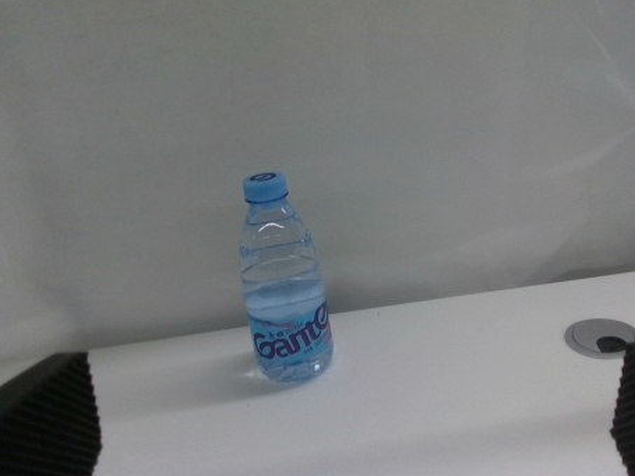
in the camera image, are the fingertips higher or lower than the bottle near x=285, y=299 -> Lower
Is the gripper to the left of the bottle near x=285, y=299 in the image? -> No
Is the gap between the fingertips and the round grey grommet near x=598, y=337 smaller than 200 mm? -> No
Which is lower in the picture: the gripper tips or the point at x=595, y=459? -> The point at x=595, y=459
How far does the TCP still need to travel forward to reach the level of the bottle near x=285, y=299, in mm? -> 335 mm
